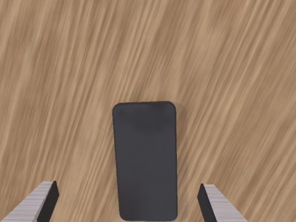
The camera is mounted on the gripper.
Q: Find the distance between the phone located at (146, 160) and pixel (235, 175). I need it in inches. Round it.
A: The distance is about 4 inches.
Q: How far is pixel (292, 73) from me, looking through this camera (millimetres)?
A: 224 millimetres, roughly.
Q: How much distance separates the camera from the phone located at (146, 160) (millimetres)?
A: The phone located at (146, 160) sits about 236 millimetres away.
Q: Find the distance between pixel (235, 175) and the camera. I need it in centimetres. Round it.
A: Roughly 25 centimetres.
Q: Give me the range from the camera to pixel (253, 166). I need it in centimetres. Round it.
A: That's 24 centimetres.
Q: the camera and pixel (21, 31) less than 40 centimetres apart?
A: Yes.
